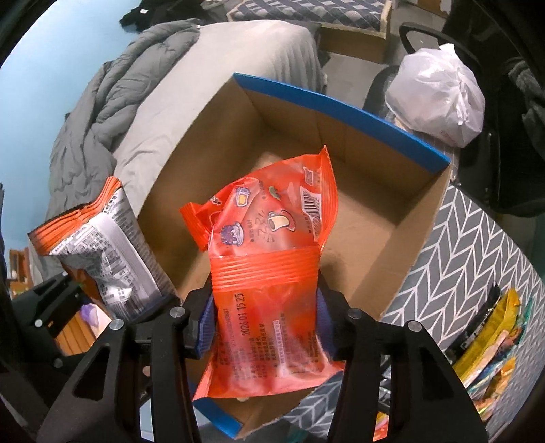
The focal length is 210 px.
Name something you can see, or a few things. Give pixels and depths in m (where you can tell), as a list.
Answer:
- box (374, 222): 0.211 m
- silver bag (108, 245): 0.102 m
- white plastic bag (439, 94)
- red-orange snack packet (272, 245): 0.096 m

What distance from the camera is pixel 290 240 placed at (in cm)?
9.7

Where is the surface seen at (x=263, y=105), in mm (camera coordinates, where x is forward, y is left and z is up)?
(215, 1, 132)

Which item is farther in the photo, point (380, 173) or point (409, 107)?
point (409, 107)

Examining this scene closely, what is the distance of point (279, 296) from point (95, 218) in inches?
4.79

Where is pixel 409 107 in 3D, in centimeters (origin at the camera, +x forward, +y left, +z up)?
(32.3, -31.4, 24.2)

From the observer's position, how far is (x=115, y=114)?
81.5cm

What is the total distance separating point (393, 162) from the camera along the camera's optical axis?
6.06 inches

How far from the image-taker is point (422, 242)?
100mm

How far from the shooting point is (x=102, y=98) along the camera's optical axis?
0.772 m

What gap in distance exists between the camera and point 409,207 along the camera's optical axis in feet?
0.590

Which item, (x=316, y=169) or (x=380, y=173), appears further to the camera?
(x=380, y=173)

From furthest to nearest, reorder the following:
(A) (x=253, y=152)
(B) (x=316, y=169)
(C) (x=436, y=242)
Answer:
(A) (x=253, y=152) → (C) (x=436, y=242) → (B) (x=316, y=169)

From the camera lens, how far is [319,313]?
88 mm

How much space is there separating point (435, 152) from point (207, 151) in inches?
8.70

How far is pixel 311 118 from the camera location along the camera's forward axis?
0.183 m

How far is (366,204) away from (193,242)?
233 mm

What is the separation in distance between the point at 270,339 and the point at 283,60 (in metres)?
0.917
